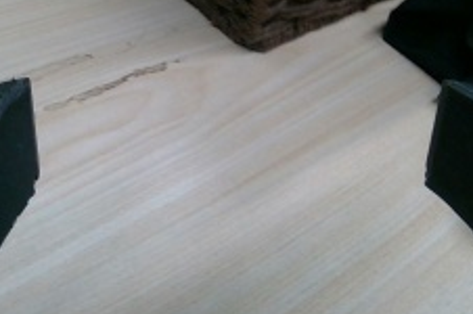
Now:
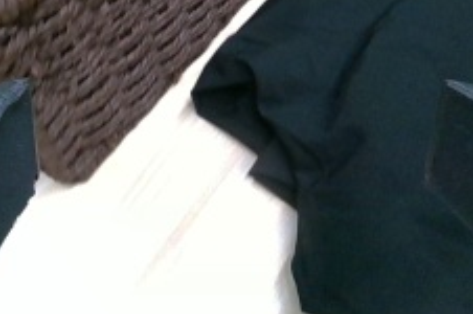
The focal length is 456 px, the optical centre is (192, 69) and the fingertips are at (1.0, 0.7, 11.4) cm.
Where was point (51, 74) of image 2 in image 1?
out of view
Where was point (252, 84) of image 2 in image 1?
[469, 15]
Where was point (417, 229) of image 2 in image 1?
out of view
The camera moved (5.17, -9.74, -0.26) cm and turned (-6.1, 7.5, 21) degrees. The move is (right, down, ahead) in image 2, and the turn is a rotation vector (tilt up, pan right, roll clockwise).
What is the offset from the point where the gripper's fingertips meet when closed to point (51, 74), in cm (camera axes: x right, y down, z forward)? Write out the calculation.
Same point in image 1: out of view, so can't triangulate
Estimated depth ≈ 18.4 cm
Right of the camera = (x - centre x) * depth / focal length = (51 - 192) * 18.4 / 456 = -5.7 cm
Down from the camera = (y - centre y) * depth / focal length = (74 - 69) * 18.4 / 456 = 0.2 cm
Offset = (right, down, depth) - fingertips = (-5.7, 0.2, 18.4) - (1.0, 0.7, 11.4) = (-6.7, -0.5, 7.0) cm
Would closing now pinch that exact spot? no
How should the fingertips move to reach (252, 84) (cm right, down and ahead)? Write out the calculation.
Same point in image 1: (469, 15)
Lens distortion: small
Without the rotation = (469, 15) rotated by (6.1, -7.5, -21) degrees = (357, -112)
Shift in y = -112 - 84 = -196 px
Pixels from centre = -112 - 69 = -181 px
Depth = (focal length * move down - pixels from centre * move ahead) / shift = (456 * (-9.74) - (-181) * (-0.26)) / (-196) = (-4441.44 - 47.06) / (-196) = -4488.5 / (-196) = 22.9 cm
Right of the camera = (x - centre x) * depth / focal length = (252 - 192) * 22.9 / 456 = 3.0 cm
Down from the camera = (y - centre y) * depth / focal length = (84 - 69) * 22.9 / 456 = 0.8 cm
Offset = (right, down, depth) - fingertips = (3.0, 0.8, 22.9) - (1.0, 0.7, 11.4) = (2.0, 0.1, 11.5) cm
Would closing now pinch that exact spot? no
